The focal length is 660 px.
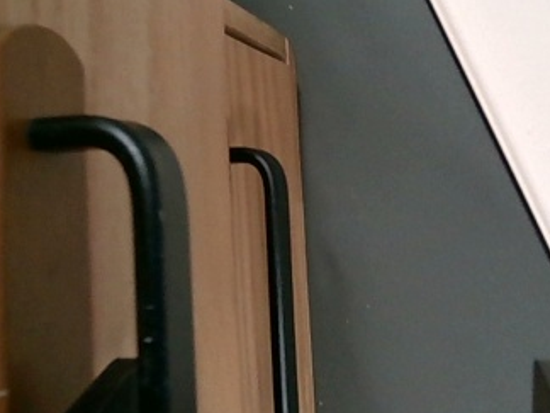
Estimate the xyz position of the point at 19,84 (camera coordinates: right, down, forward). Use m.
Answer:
(-0.064, -0.032, 0.175)

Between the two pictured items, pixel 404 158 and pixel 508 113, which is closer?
pixel 508 113

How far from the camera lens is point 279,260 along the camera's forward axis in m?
0.29

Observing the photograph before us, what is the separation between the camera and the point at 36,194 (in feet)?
0.58

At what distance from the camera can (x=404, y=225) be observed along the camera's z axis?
1.310 feet

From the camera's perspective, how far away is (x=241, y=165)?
1.000 feet

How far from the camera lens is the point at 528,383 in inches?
14.82

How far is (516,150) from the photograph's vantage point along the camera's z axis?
0.37m

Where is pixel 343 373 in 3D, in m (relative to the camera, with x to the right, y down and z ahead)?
(0.044, 0.104, 0.418)

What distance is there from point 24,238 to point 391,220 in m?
0.27

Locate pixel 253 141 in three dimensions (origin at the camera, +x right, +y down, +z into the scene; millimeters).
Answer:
(-10, -34, 342)

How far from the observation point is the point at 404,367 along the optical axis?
40.3cm

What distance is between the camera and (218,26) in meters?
0.30

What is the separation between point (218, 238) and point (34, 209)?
0.11 m

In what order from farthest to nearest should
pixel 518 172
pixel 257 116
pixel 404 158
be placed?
1. pixel 404 158
2. pixel 518 172
3. pixel 257 116

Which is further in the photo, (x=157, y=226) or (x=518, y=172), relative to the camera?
(x=518, y=172)

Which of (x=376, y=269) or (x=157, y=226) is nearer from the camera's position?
(x=157, y=226)

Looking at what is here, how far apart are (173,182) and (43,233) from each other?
40mm

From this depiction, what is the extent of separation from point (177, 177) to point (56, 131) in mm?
33

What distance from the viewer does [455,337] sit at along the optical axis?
391mm

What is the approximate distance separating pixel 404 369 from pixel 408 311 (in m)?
0.04

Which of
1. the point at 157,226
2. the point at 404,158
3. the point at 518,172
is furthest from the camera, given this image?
the point at 404,158

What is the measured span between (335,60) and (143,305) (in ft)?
0.96
